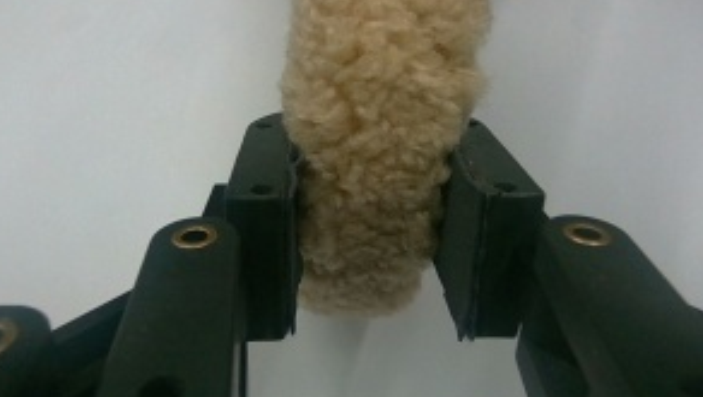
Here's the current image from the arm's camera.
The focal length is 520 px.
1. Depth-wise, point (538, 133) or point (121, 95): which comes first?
Point (538, 133).
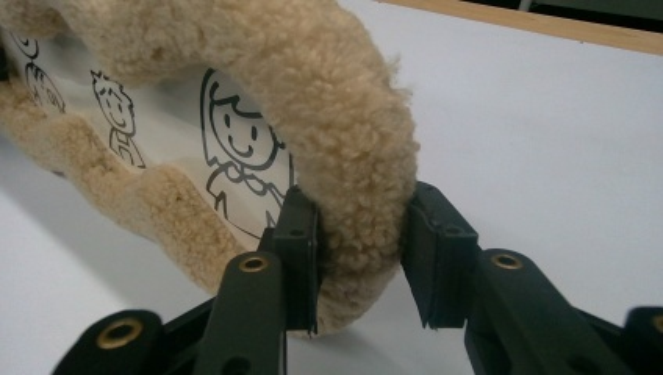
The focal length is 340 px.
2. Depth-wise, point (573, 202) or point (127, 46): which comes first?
Point (127, 46).
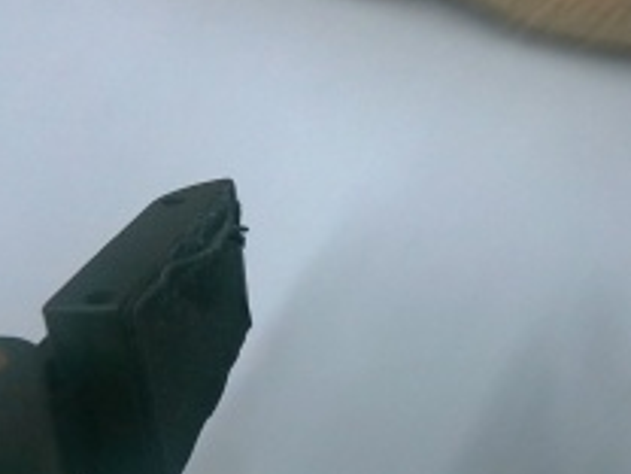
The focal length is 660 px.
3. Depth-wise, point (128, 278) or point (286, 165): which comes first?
Point (128, 278).
